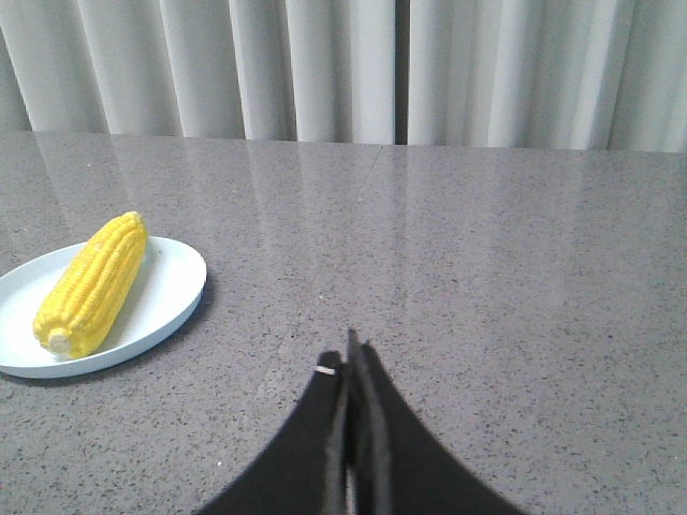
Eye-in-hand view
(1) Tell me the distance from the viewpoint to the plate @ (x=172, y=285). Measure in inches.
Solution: ~18in
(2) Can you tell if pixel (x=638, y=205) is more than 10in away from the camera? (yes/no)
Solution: Yes
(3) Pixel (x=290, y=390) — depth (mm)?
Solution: ~356mm
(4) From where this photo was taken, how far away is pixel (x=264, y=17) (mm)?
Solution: ~766mm
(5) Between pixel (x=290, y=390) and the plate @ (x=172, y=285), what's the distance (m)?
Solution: ~0.17m
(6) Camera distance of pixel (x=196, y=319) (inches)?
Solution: ~17in
